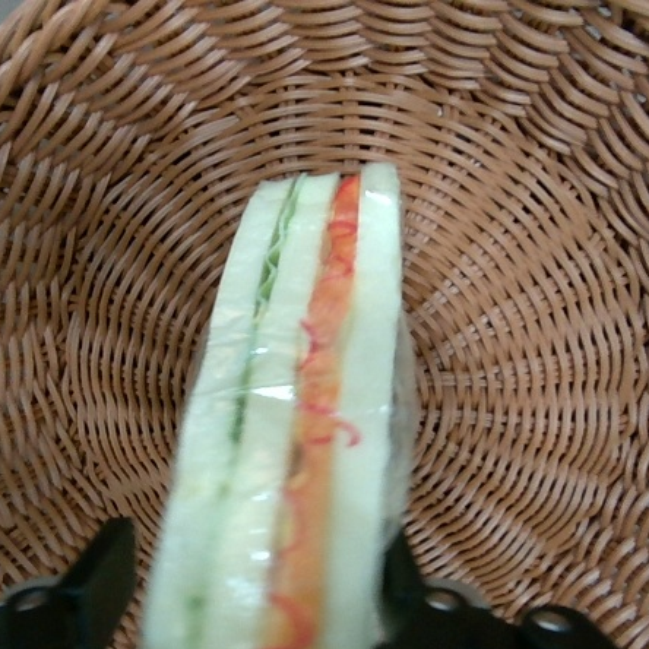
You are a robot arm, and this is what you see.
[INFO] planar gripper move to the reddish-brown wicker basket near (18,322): Left: 9.1 centimetres, up: 5.7 centimetres.
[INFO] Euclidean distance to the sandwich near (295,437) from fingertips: 4.9 centimetres.
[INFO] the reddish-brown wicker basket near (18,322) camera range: 20.9 centimetres.
